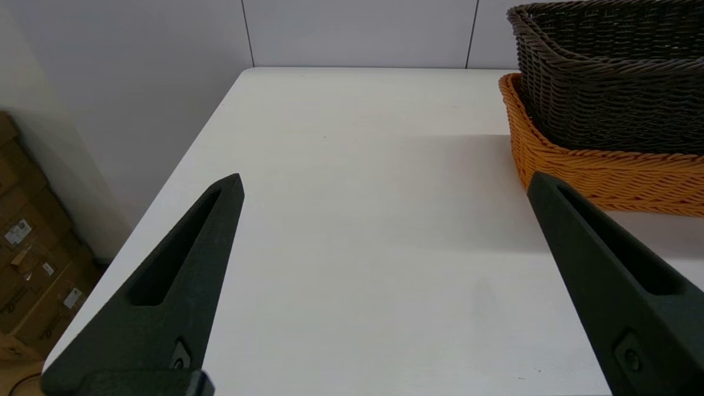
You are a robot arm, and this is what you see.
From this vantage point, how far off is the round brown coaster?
Not visible.
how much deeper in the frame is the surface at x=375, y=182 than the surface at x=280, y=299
Around 122 mm.
